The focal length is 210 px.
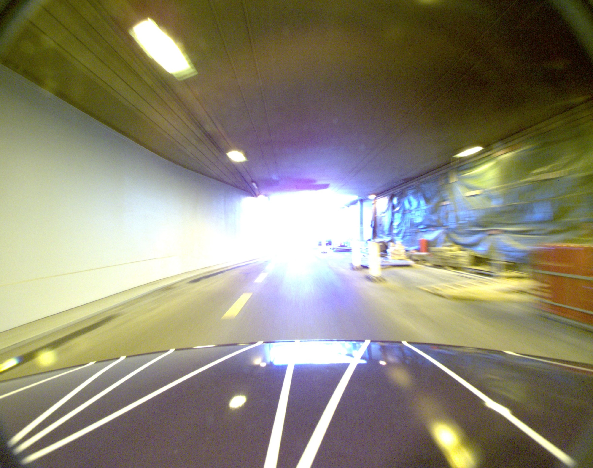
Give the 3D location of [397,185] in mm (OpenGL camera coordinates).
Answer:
(5894, 3023, -12293)

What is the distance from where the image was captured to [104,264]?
519 cm

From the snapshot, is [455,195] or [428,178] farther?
[428,178]

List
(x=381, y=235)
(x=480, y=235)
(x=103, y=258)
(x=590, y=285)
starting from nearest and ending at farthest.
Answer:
(x=590, y=285), (x=103, y=258), (x=480, y=235), (x=381, y=235)

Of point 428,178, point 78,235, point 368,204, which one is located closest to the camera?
point 78,235

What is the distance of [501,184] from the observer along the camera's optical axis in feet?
22.7

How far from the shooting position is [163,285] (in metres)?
7.03

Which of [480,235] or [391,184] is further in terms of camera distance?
[391,184]

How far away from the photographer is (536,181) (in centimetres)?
599

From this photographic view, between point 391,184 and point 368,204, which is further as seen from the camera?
point 368,204

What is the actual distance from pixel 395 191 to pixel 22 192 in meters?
15.4

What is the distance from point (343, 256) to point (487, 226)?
859cm

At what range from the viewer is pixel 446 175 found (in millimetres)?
9486

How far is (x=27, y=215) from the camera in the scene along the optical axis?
3706mm

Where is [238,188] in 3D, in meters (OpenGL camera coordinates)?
(-3.42, 2.73, -12.01)

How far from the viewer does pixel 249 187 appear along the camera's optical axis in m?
11.7

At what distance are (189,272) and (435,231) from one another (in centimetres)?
1146

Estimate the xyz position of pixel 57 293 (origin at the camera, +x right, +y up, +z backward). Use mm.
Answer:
(-4770, -1132, -4130)

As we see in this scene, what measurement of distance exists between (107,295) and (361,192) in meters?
13.7

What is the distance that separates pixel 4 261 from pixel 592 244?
11781 mm

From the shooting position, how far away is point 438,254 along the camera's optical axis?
27.2 ft

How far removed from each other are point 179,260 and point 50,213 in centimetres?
449

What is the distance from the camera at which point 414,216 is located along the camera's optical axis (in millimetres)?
11853
